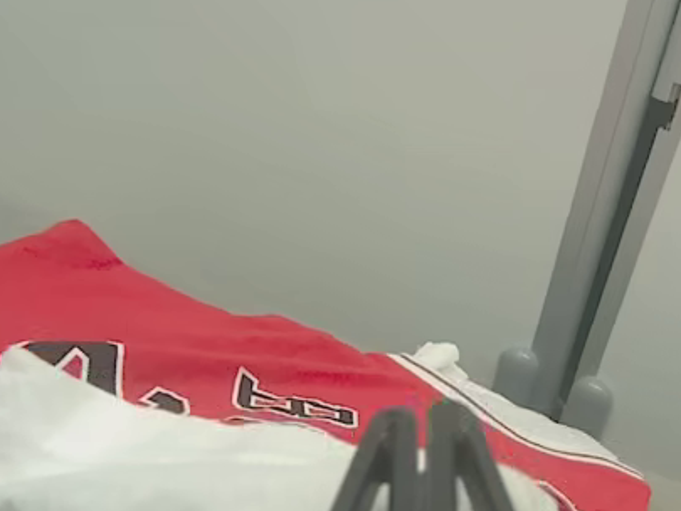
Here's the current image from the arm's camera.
Input: What's the z-distance of the point at (670, 194) from the camera? Give it in centimeters. A rough figure will do. Digits only.
Output: 64
Input: In this picture, how far from the camera is the point at (253, 291)? Give it in centimeters. A rough figure will do. Digits only.
Output: 89
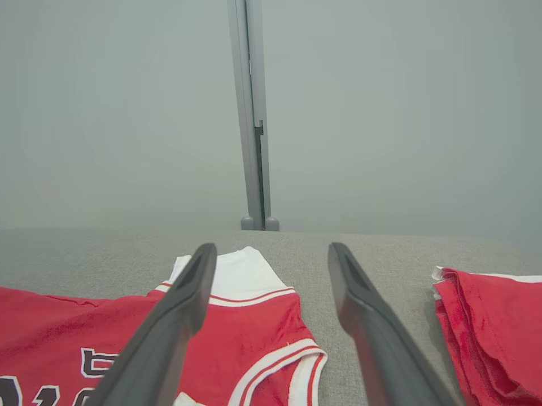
Input: What's the z-distance of the point at (446, 88) from the camera? Give it in centimeters. A rough figure will do. Digits only.
Output: 61
Input: In this picture, how far from the camera is the point at (176, 128)? Give it in centimeters. A rough figure will do. Digits only.
Output: 73
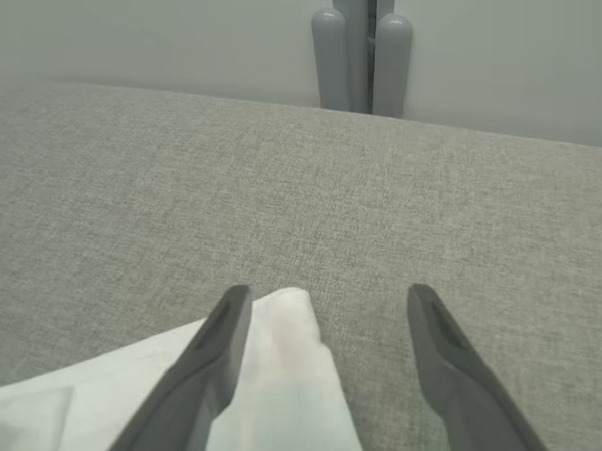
Input: What's the z-distance of the point at (355, 168) from the camera? Give it in centimeters. A rough figure will do. Digits only.
Output: 16
Input: In this picture, how far from the camera is the point at (516, 49)? Give it in centimeters. A rough figure will do. Digits only.
Output: 39
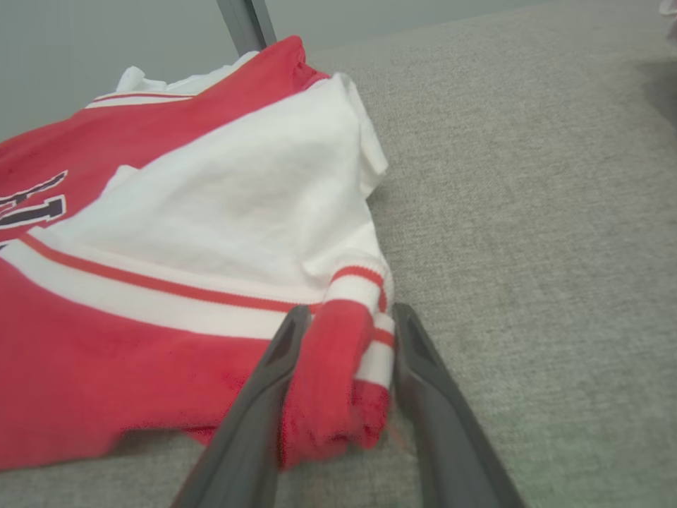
Input: What's the z-distance of the point at (661, 454) from the camera? Give it in centimeters. A rough figure will do. Digits only.
Output: 7
Input: In this picture, how far from the camera is the point at (141, 217)? Give it in centimeters. A rough figure will do. Digits only.
Output: 12
